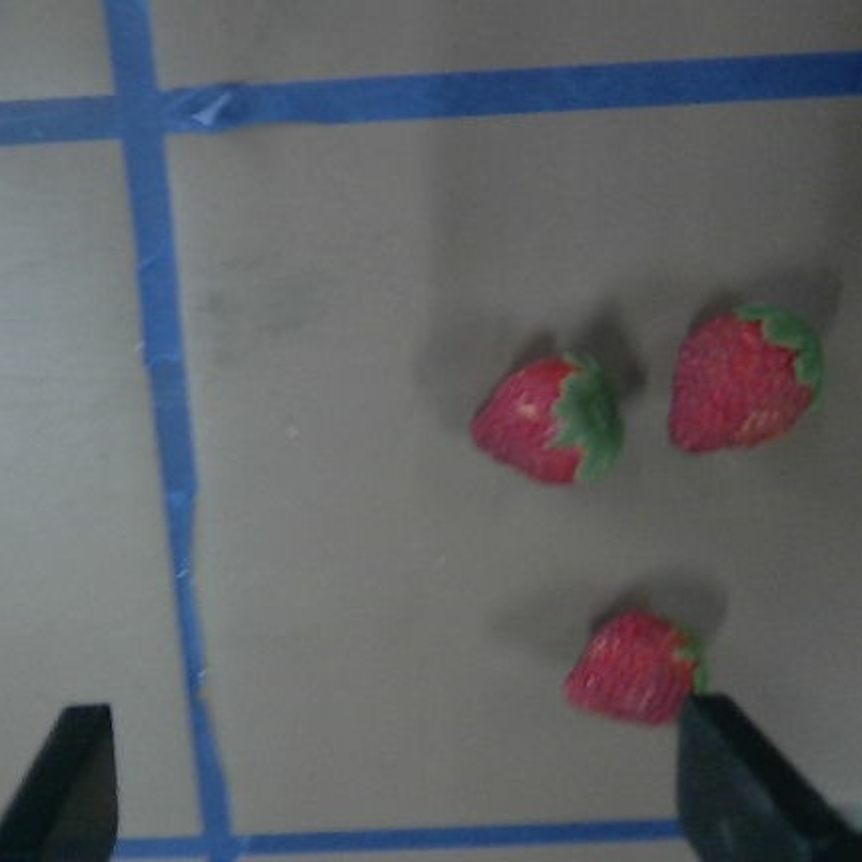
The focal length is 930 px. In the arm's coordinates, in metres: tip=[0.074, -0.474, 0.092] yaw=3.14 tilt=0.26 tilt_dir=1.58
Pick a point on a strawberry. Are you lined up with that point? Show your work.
Strawberry: pixel (749, 364)
Spot straight below the gripper: (366, 474)
Gap right in the picture ≈ 0.086 m
Gap up in the picture ≈ 0.039 m
Picture right, in the arm's axes = (cos(yaw), sin(yaw)) = (cos(3.14), sin(3.14)) = (-1.000, 0.002)
Picture up, in the arm's axes = (-sin(yaw), cos(yaw)) = (-0.002, -1.000)
Move = gap right · picture right + gap up · picture up = 0.086 · (-1.000, 0.002) + 0.039 · (-0.002, -1.000) = (-0.086, -0.039) m
New position = tip + move = (0.074, -0.474) + (-0.086, -0.039) = (-0.012, -0.513) m
Length of the move = √((-0.086)² + (-0.039)²) = 0.094 m
Lined up (within 0.02 m)? 0.094 ≥ 0.02, so no
